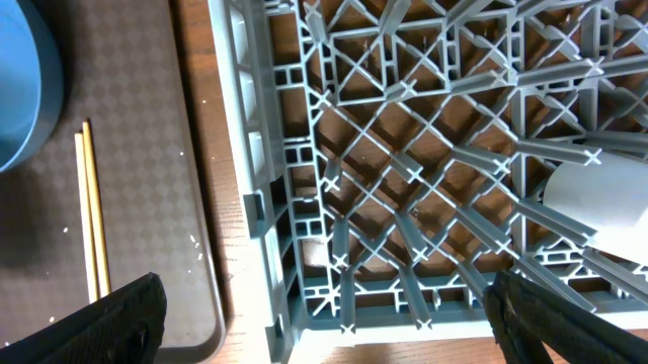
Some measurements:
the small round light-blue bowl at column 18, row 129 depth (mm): 312
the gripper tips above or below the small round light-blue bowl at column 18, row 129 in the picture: below
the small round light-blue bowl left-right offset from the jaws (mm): left 292
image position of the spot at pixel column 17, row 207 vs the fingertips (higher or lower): higher
